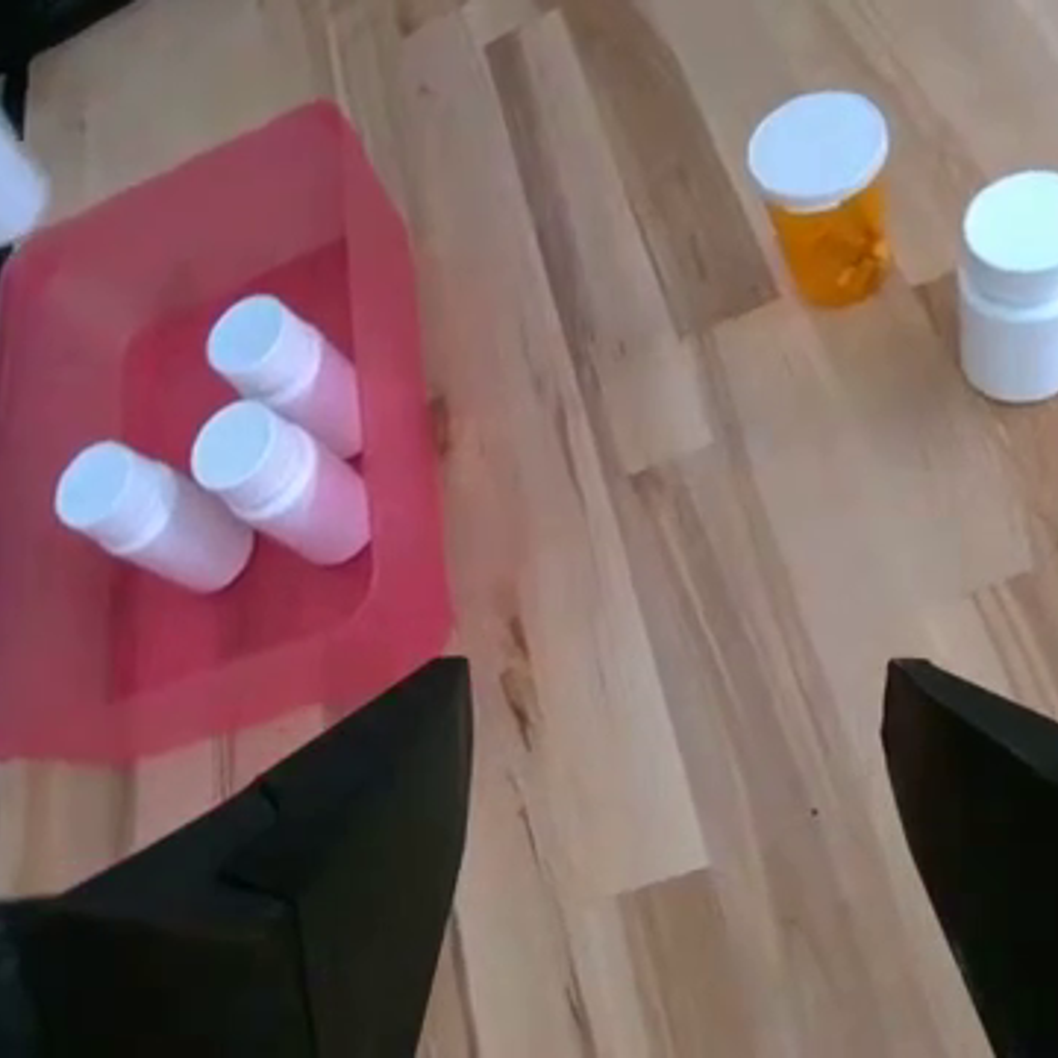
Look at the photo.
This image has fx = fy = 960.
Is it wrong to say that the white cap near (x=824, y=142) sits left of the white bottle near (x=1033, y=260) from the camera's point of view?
No.
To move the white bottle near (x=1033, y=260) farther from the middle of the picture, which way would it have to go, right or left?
Right.
